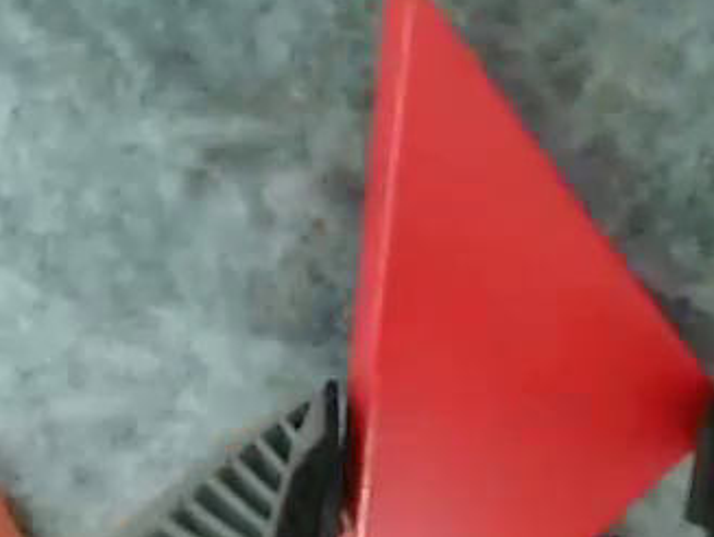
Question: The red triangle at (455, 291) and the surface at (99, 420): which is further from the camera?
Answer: surface at (99, 420)

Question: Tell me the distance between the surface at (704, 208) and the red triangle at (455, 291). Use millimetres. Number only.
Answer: 32

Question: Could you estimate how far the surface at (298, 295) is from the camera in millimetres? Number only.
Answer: 118

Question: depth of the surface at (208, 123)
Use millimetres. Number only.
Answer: 110

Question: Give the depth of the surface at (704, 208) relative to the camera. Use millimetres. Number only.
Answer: 111

